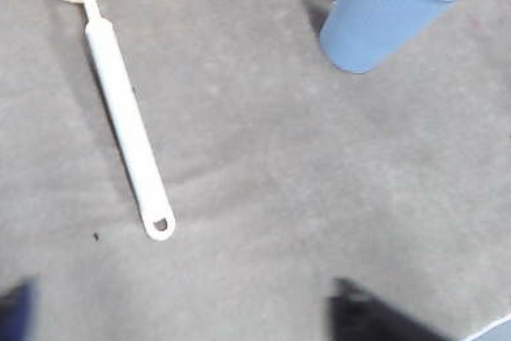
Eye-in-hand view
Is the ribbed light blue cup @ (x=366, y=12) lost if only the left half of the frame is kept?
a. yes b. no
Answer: a
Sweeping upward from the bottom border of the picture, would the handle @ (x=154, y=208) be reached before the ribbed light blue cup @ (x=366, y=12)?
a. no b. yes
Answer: b
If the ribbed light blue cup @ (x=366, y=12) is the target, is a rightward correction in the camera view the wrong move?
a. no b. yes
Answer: a
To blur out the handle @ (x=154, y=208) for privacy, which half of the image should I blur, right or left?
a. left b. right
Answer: a
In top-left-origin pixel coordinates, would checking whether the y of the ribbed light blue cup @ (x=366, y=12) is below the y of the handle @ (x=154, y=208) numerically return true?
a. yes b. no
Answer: a
